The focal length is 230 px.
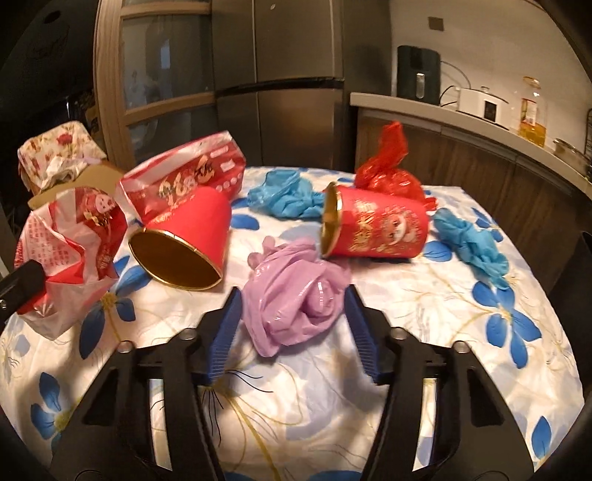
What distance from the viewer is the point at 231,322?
0.097 metres

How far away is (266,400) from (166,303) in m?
0.104

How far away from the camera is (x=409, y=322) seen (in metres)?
0.136

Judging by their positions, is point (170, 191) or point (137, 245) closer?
point (137, 245)

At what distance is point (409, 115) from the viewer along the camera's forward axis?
60.8 cm

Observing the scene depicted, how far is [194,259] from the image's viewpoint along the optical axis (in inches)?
6.82

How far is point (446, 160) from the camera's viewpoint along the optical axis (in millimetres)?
597

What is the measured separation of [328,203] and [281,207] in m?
0.062

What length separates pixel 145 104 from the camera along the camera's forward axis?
77.3 cm

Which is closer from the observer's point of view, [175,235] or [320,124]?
[175,235]

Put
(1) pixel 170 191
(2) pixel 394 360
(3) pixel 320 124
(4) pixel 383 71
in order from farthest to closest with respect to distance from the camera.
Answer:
(4) pixel 383 71, (3) pixel 320 124, (1) pixel 170 191, (2) pixel 394 360

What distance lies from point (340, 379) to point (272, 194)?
0.191 meters

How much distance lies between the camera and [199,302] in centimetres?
15.4

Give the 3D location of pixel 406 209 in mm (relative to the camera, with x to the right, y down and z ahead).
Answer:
(88, -20, 159)

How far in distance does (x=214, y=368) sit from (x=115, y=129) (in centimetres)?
110.8

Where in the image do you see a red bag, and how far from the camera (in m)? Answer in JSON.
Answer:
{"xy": [389, 170], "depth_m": 0.225}

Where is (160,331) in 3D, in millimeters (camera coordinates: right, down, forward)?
(-93, 68, 128)

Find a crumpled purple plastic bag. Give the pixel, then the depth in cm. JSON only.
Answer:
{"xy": [296, 292], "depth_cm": 11.7}

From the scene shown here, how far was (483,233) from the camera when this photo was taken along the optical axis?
6.54 inches
